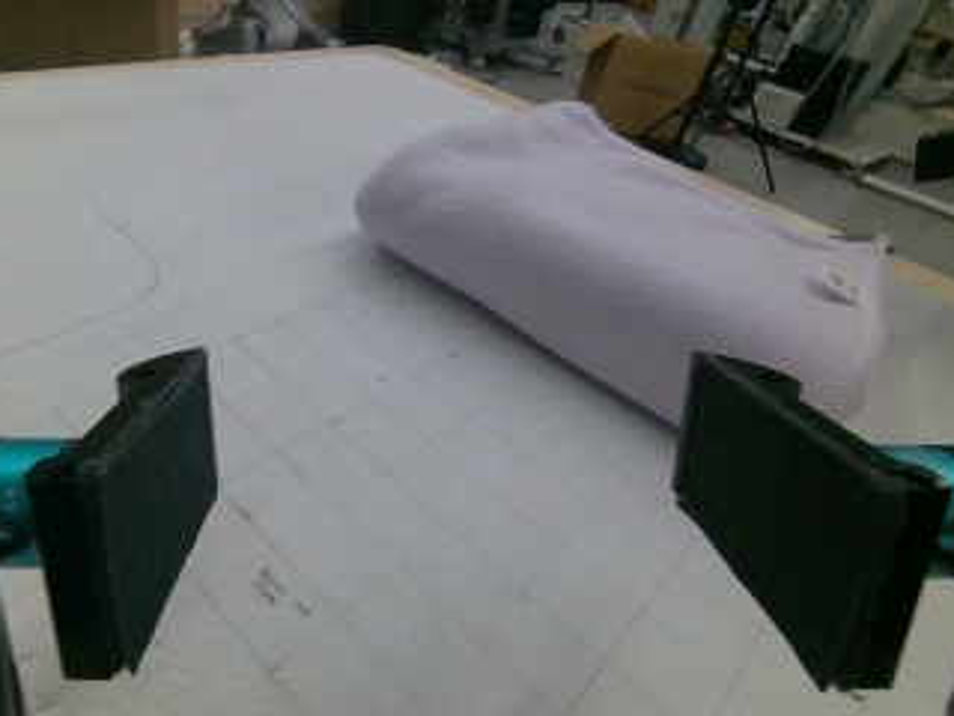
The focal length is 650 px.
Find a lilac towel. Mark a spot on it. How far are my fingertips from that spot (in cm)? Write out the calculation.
Where the fingertips would meet: at (437, 400), depth: about 11.4 cm
Lilac towel: at (642, 272), depth: about 21.2 cm
Ahead = object depth - fingertip depth = 21.2 - 11.4 = 9.8 cm
Right of the fingertips: about 7.6 cm
Down from the fingertips: about -3.5 cm
Total distance = sqrt(ahead^2 + right^2 + down^2) = sqrt(9.8^2 + 7.6^2 + (-3.5)^2) = 12.9 cm
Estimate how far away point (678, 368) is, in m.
0.205
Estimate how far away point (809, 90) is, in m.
2.820
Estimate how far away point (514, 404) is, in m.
0.216
